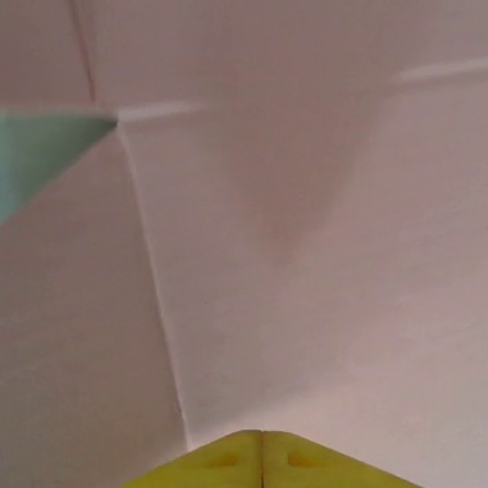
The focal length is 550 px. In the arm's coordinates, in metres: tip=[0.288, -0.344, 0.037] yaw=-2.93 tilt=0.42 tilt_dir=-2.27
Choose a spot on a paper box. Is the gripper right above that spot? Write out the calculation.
Paper box: at (391, 218)
Going straight down, the gripper lands at: (234, 419)
Offset right in the image ≈ 0.032 m
Offset up in the image ≈ 0.038 m
Image right, in the arm's axes = (cos(yaw), sin(yaw)) = (cos(-2.93), sin(-2.93)) = (-0.978, -0.210)
Image up, in the arm's axes = (-sin(yaw), cos(yaw)) = (0.210, -0.978)
Move = offset right × image right + offset up × image up = 0.032 × (-0.978, -0.210) + 0.038 × (0.210, -0.978) = (-0.023, -0.044) m
New position = tip + move = (0.288, -0.344) + (-0.023, -0.044) = (0.265, -0.388) m
Length of the move = √((-0.023)² + (-0.044)²) = 0.050 m
Lined up (within 0.02 m)? 0.050 ≥ 0.02, so no
